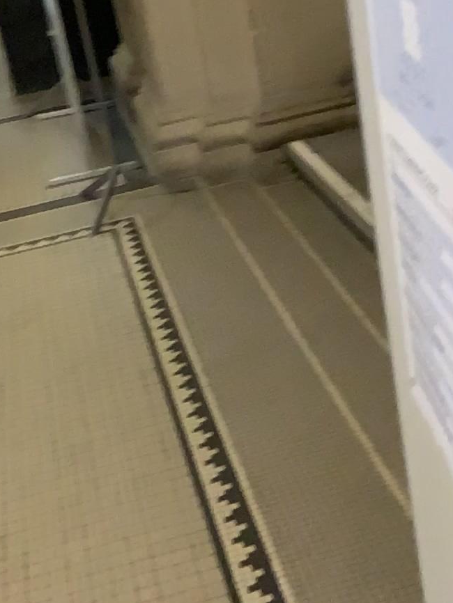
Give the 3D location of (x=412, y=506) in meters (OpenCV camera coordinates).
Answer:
(0.28, 0.31, 1.72)

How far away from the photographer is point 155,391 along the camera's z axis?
3.02 meters

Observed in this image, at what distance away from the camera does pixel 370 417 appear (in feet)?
9.03

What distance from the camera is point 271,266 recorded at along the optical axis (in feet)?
12.0

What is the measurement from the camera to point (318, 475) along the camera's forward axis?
254 centimetres

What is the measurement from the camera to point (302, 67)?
4.34 metres

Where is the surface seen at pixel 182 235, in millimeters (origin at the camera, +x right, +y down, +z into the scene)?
(-161, -243, 4050)

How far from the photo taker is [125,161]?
491 cm

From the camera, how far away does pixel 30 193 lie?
15.7ft

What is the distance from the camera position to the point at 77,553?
2.43 meters

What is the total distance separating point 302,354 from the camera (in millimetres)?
3073
